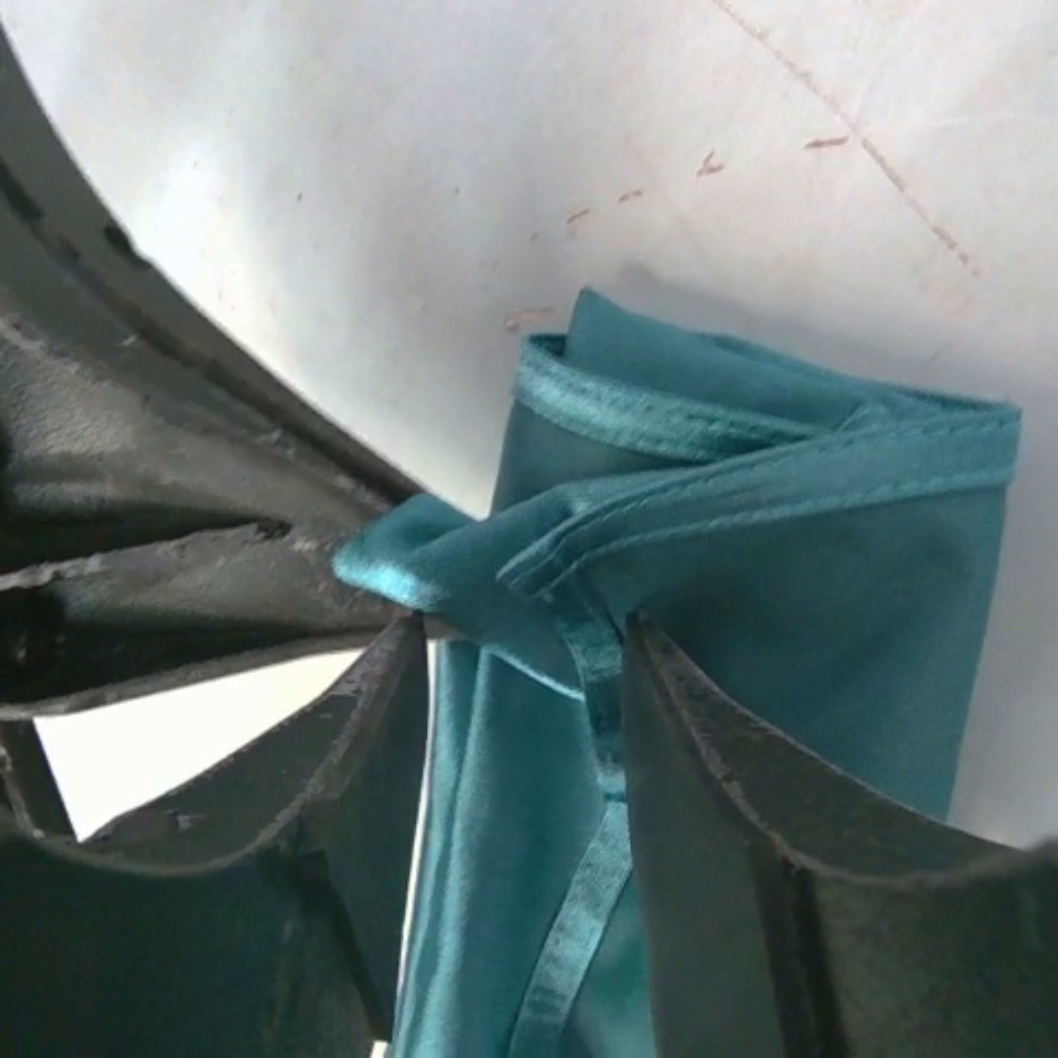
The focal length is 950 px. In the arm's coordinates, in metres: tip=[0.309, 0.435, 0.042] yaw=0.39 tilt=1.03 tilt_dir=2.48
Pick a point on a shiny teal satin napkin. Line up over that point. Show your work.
Shiny teal satin napkin: pixel (754, 497)
Where the gripper would land: (522, 637)
Offset right in the picture ≈ 0.040 m
Offset up in the picture ≈ 0.023 m
Picture right, in the arm's axes = (cos(yaw), sin(yaw)) = (cos(0.39), sin(0.39)) = (0.925, 0.380)
Picture up, in the arm's axes = (-sin(yaw), cos(yaw)) = (-0.380, 0.925)
Move = offset right * picture right + offset up * picture up = 0.040 * (0.925, 0.380) + 0.023 * (-0.380, 0.925) = (0.028, 0.036) m
Target = tip + move = (0.309, 0.435) + (0.028, 0.036) = (0.337, 0.471) m
Length of the move = sqrt(0.028^2 + 0.036^2) = 0.046 m
Lined up already (within 0.02 m)? 0.046 >= 0.02, so no
